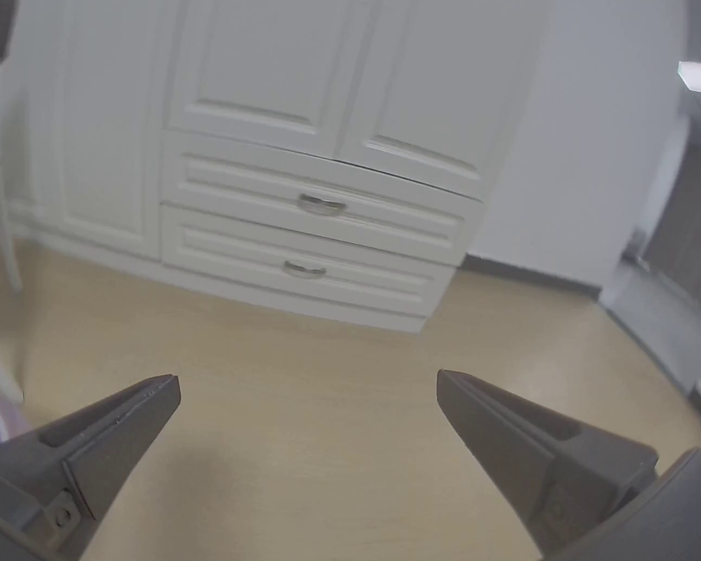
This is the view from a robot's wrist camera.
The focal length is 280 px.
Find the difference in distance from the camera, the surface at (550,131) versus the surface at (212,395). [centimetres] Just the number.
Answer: 56.0
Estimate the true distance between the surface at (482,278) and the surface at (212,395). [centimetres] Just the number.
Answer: 136.6
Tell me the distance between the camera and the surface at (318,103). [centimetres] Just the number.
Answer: 50.5
